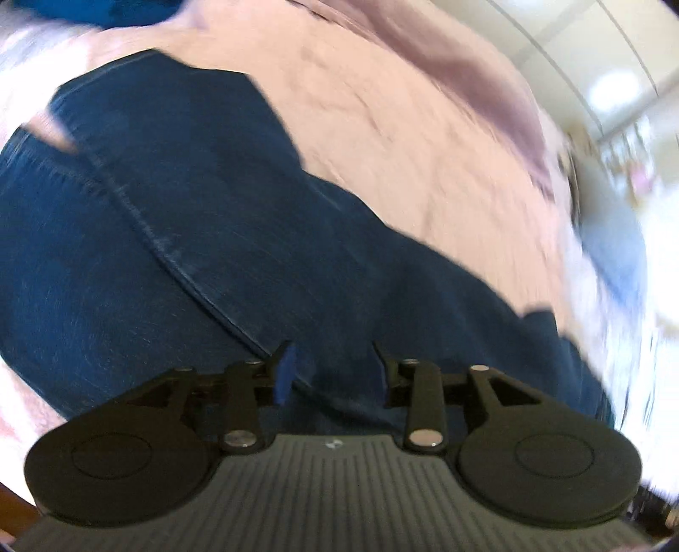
Which of these two is further from the camera: the pink bed cover at 404,139, the spot at 372,441? Reply in plain English.
The more distant is the pink bed cover at 404,139.

the spot at 376,542 vs the spot at 486,32, which is further away
Reply in plain English.
The spot at 486,32.

I need to know: is the spot at 300,444 nearer the camera than the spot at 233,341 is?
Yes.

How far off is the spot at 133,237 from whoever took this picture? Reply in plain English.
Looks like 6.8 in.

Along the viewing direction, how far away is the spot at 239,340? Reply in plain English.
Around 6.8 in.

